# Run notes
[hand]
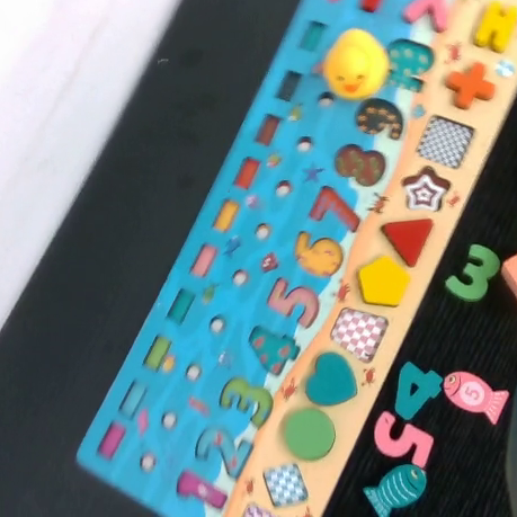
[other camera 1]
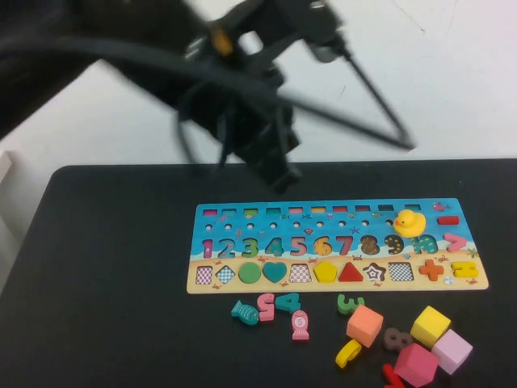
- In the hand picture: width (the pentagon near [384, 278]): 3.4 centimeters.
